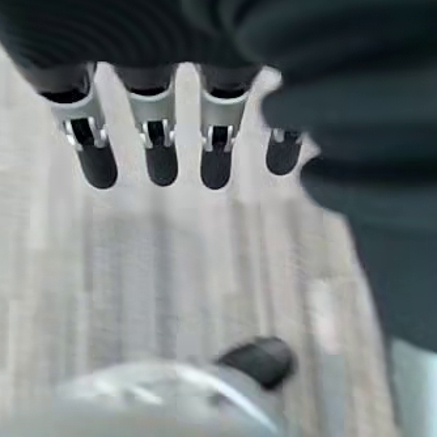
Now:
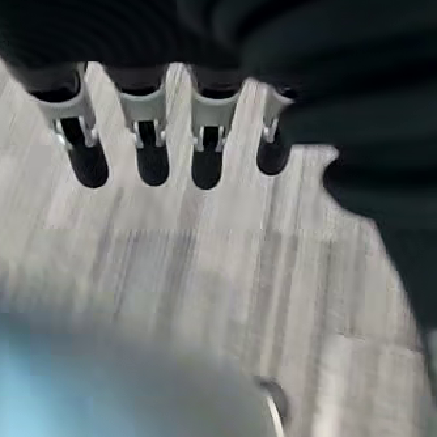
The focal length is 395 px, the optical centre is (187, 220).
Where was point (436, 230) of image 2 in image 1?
on the gripper
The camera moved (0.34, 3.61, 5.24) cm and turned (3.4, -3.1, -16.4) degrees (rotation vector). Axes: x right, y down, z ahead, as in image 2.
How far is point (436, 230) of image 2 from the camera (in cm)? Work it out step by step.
In image 1: it moves with the camera, so can't triangulate
Estimated depth: about 6.9 cm
